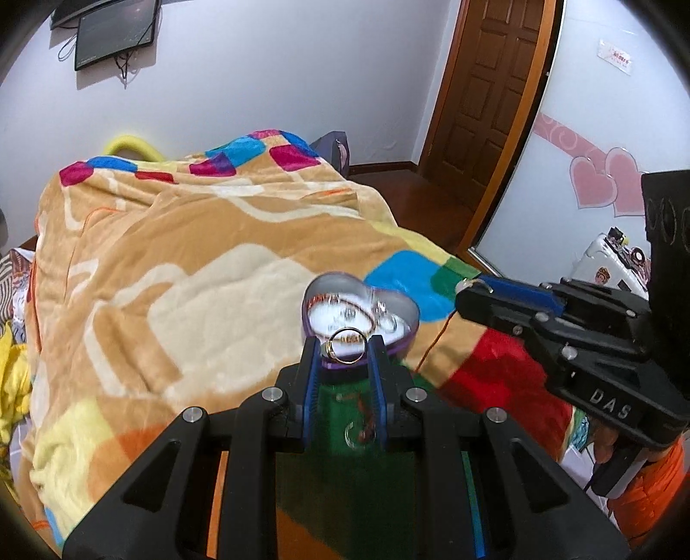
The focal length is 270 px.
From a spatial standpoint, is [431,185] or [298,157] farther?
[431,185]

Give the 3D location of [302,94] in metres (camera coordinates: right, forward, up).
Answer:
(-0.235, 1.201, 1.010)

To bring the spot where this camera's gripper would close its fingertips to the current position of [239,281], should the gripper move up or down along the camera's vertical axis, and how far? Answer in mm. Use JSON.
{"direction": "up", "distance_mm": 30}

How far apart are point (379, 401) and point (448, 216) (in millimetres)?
1794

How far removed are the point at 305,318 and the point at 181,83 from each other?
4.293ft

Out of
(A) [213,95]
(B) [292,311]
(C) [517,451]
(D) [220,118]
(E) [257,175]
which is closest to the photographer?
(C) [517,451]

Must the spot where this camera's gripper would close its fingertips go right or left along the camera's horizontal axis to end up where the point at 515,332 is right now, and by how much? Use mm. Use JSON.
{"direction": "right", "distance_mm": 80}

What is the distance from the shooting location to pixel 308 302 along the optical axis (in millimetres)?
221

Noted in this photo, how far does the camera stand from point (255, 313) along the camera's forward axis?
0.235 m

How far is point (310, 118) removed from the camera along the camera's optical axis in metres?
1.337

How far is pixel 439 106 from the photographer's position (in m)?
1.633

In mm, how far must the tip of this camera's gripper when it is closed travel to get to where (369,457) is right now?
92

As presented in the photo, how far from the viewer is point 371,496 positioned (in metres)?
0.128

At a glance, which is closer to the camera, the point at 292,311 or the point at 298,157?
the point at 292,311

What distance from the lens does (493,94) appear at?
1235 millimetres

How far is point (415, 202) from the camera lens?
5.659 ft

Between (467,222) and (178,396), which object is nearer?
(178,396)

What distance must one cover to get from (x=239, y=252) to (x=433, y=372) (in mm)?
231

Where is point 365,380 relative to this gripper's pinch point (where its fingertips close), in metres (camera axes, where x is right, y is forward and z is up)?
(0.016, 0.067, -0.046)

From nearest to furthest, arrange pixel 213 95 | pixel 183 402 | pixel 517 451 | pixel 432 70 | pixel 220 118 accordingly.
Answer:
pixel 517 451
pixel 183 402
pixel 213 95
pixel 220 118
pixel 432 70

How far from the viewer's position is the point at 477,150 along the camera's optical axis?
1.538m

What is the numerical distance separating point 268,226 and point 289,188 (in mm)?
280

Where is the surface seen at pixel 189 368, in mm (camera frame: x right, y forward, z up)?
(-128, 182, -75)

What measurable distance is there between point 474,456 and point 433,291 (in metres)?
0.231

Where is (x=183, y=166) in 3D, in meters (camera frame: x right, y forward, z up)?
(-0.427, 0.561, 0.293)

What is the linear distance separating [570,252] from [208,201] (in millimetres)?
1196

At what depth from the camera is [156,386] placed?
0.528ft
